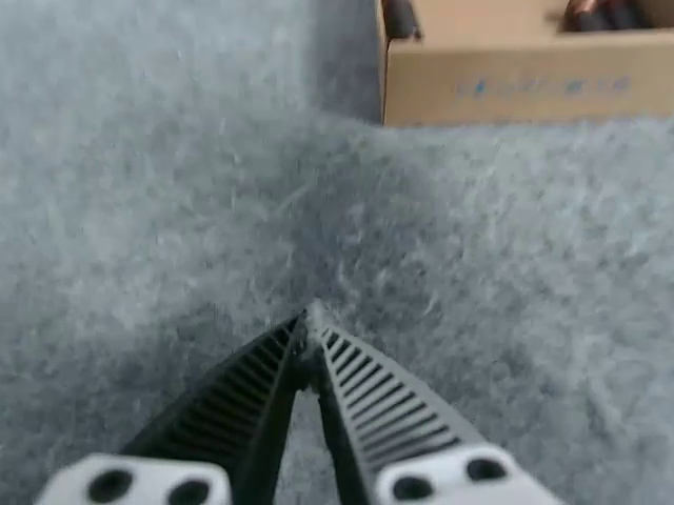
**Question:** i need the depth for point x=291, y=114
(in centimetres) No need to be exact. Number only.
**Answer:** 26

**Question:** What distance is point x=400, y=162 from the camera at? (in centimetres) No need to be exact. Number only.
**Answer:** 24

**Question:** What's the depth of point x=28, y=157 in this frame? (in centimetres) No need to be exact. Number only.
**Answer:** 25

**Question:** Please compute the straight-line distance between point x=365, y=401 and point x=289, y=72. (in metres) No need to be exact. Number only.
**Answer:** 0.22

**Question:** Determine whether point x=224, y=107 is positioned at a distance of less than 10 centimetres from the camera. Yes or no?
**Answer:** no

